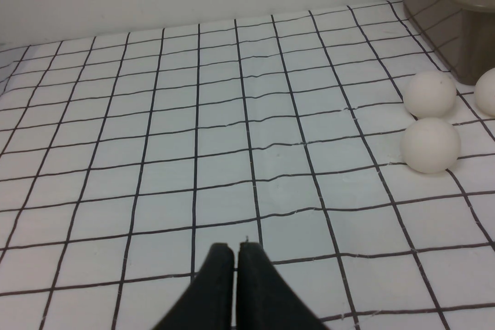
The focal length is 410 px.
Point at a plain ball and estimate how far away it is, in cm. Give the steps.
Position in the image: (431, 140)
Opposite edges: (430, 118), (430, 173)
Apparent size = 173 − 118 = 55 px
Physical size ≈ 3.8 cm
Depth = focal length × physical size ÷ apparent size = 410 × 3.8 ÷ 55 = 28.3 cm
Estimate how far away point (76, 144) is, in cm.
36.8
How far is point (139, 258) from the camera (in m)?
0.269
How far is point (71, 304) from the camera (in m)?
0.251
